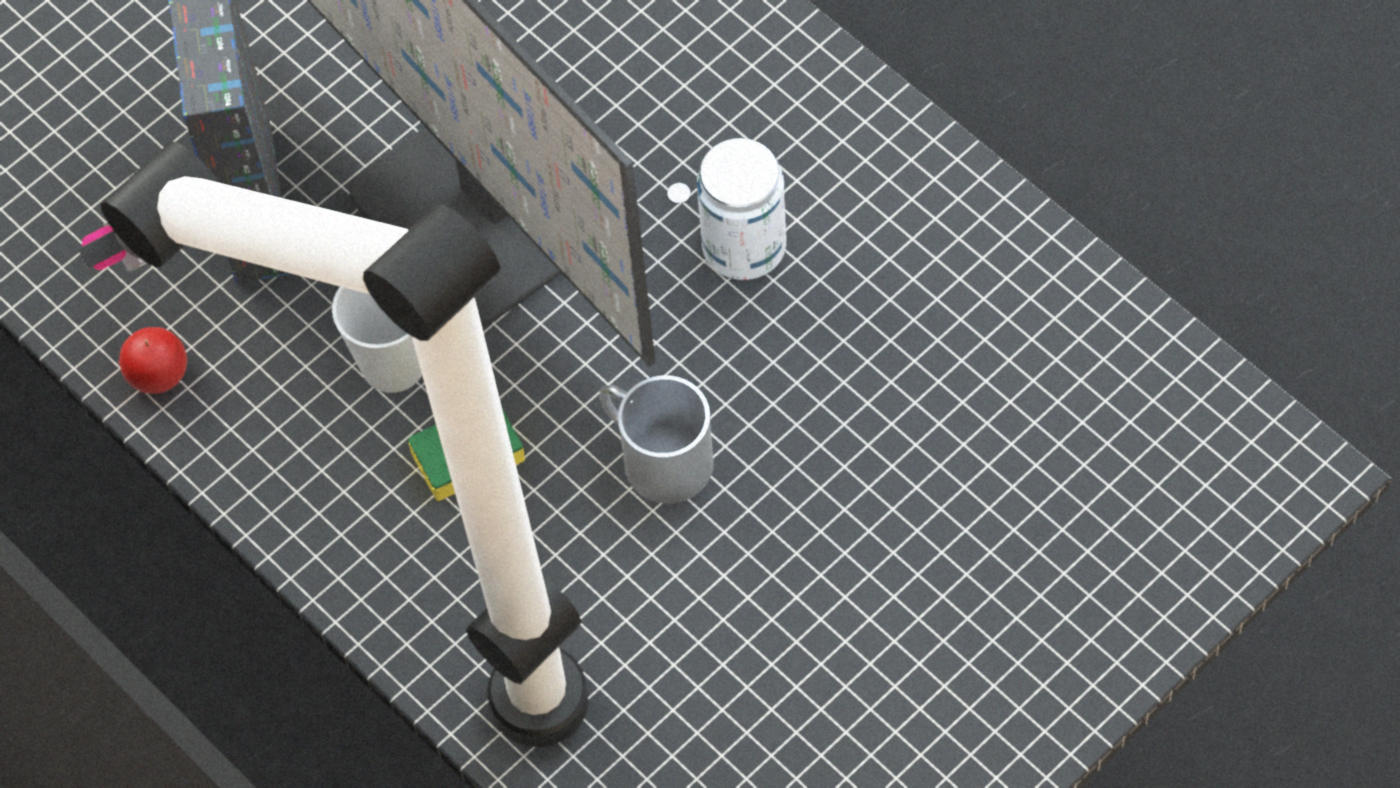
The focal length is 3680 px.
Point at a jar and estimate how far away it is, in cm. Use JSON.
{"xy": [741, 209], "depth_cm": 347.8}
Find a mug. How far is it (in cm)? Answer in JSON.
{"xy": [663, 437], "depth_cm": 351.4}
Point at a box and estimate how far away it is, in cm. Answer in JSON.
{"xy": [225, 105], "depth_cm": 335.0}
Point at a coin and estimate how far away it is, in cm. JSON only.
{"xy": [678, 193], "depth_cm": 364.3}
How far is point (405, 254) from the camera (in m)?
2.694
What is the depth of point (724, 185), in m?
3.483
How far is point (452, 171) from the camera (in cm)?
365.7
